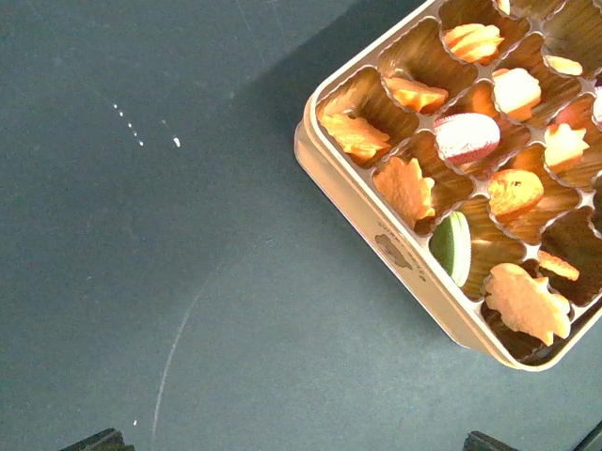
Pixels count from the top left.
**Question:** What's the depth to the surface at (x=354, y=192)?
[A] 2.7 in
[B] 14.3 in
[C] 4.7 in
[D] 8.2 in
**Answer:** [D]

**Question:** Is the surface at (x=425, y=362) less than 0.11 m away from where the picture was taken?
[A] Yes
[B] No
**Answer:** [B]

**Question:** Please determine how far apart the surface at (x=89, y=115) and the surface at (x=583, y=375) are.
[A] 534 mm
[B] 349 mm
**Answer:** [B]

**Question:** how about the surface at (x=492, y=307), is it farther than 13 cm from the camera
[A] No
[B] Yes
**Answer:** [B]

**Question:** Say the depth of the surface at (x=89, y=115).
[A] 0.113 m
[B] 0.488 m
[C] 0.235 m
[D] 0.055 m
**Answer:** [C]

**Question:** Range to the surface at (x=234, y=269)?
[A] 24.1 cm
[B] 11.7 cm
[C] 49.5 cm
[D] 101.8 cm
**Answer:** [A]

